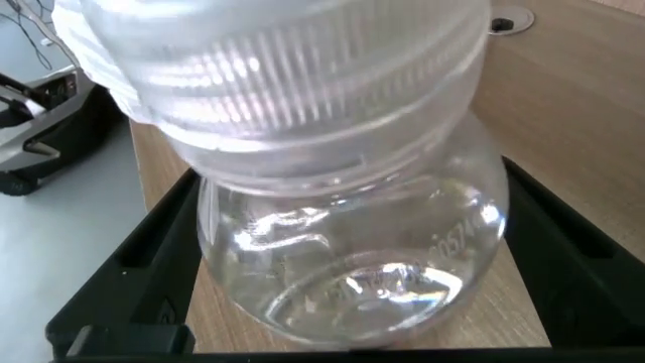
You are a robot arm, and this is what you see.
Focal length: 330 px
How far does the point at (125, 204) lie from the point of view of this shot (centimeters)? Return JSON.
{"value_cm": 125.9}

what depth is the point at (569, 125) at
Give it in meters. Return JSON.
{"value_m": 0.234}

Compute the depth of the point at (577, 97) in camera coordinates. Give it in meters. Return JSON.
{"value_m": 0.247}

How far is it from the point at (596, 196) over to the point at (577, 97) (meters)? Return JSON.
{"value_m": 0.091}

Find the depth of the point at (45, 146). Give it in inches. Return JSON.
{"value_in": 50.9}

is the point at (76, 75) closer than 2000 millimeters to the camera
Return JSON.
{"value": true}

